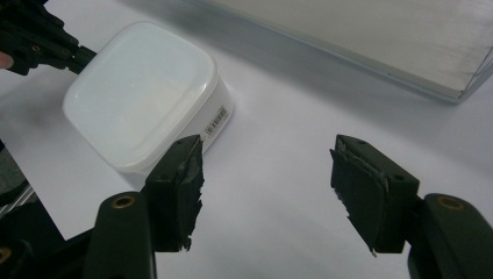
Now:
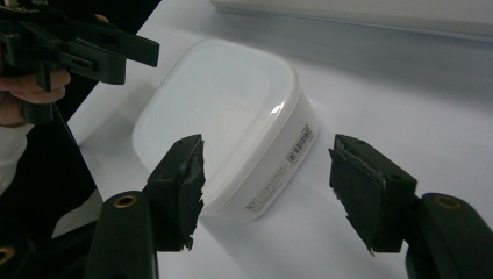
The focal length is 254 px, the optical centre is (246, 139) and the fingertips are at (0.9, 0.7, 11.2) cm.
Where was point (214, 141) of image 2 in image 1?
[145, 113]
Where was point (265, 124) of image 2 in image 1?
[189, 103]
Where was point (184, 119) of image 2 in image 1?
[119, 92]
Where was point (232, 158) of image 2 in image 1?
[159, 128]
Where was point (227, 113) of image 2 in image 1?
[158, 91]
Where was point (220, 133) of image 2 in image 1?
[151, 107]
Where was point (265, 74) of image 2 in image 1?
[192, 62]
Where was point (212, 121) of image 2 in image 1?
[144, 96]
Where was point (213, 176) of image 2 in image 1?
[142, 142]
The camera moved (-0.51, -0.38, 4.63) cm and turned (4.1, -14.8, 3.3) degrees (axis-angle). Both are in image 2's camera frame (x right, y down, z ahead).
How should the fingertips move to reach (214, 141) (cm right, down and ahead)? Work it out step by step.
In image 1: (145, 113)
Lens distortion: small
With the camera's turn undone = (145, 113) rotated by (-4.1, 14.8, -3.3) degrees = (215, 136)
Parallax in y = 136 − 141 = -5 px, too small to triangulate
Depth ≈ 15.6 cm
Right of the camera = (x − centre x) × depth ÷ focal length = (214 − 246) × 15.6 ÷ 254 = -2.0 cm
Down from the camera = (y − centre y) × depth ÷ focal length = (141 − 139) × 15.6 ÷ 254 = 0.1 cm
Offset = (right, down, depth) − fingertips = (-2.0, 0.1, 15.6) − (0.9, 0.7, 11.2) = (-2.9, -0.6, 4.4) cm
Is that point where the fingertips would close? no
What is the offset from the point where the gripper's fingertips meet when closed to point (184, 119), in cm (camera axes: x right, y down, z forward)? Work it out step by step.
In image 1: (119, 92)
Lens distortion: small
With the camera's turn undone = (119, 92) rotated by (-4.1, 14.8, -3.3) degrees = (192, 119)
Parallax in x = 192 − 184 = 8 px, too small to triangulate
Depth ≈ 18.0 cm
Right of the camera = (x − centre x) × depth ÷ focal length = (184 − 246) × 18.0 ÷ 254 = -4.4 cm
Down from the camera = (y − centre y) × depth ÷ focal length = (119 − 139) × 18.0 ÷ 254 = -1.4 cm
Offset = (right, down, depth) − fingertips = (-4.4, -1.4, 18.0) − (0.9, 0.7, 11.2) = (-5.3, -2.1, 6.8) cm
Is that point where the fingertips would close? no
